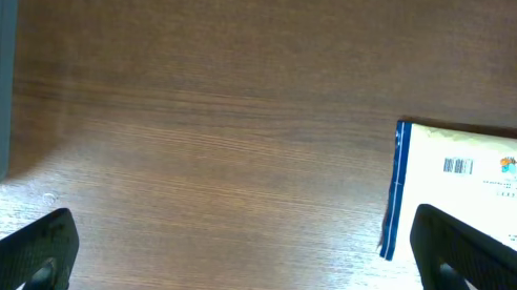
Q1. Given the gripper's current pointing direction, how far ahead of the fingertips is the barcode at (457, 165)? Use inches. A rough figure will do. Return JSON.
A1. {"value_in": 8}

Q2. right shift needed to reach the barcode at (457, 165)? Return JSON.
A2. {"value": true}

